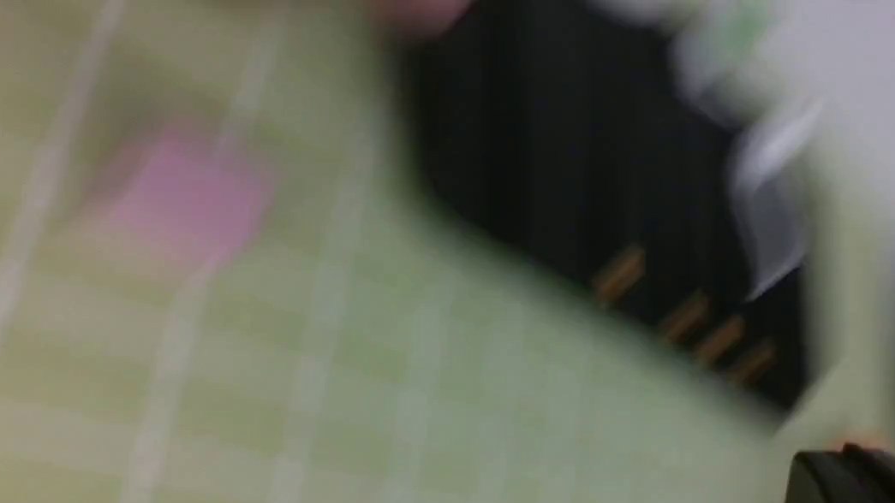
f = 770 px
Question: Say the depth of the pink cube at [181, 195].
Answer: 220 millimetres.

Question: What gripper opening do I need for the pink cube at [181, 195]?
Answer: 45 millimetres.

